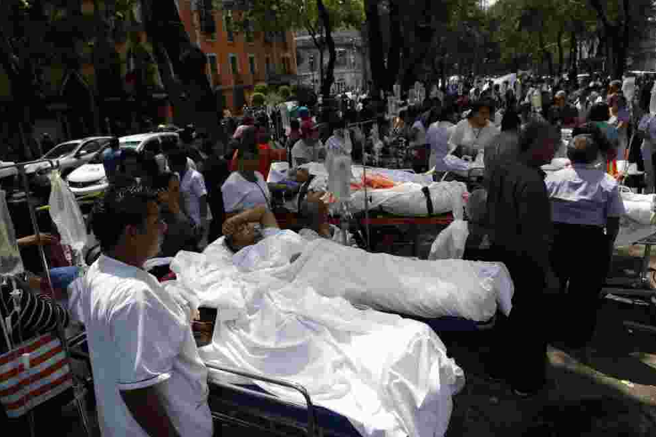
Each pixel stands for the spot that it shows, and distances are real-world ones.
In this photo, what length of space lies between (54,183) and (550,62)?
5247 cm

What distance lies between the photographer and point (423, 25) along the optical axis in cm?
1655

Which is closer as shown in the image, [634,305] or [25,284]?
[25,284]

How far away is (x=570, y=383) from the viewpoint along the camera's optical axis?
3.74m

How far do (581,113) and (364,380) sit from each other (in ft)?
42.4

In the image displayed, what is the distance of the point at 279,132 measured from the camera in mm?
14893

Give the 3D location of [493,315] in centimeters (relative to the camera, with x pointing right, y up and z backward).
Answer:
(116, -68, -347)

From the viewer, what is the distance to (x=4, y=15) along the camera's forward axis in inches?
499

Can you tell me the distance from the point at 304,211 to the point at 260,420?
2395mm

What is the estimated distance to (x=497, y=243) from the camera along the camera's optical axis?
3.65m

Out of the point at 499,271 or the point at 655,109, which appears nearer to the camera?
the point at 499,271

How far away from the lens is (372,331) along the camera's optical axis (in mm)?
2941

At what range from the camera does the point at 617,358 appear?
4026 millimetres

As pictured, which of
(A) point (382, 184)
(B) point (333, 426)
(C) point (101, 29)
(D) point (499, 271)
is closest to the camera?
(B) point (333, 426)

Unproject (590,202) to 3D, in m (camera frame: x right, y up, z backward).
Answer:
(2.11, 0.13, -3.97)

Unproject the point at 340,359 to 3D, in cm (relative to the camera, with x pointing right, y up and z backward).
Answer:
(7, -78, -274)

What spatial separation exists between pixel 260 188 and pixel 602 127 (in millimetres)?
3972

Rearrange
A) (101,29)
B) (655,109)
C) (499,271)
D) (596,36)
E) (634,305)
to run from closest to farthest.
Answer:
(499,271), (634,305), (655,109), (101,29), (596,36)

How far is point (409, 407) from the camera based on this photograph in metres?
2.41

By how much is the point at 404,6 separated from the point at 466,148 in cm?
1198

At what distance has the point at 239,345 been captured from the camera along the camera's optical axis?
2.90m

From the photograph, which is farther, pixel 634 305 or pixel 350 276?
pixel 634 305

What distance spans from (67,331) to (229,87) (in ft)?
124
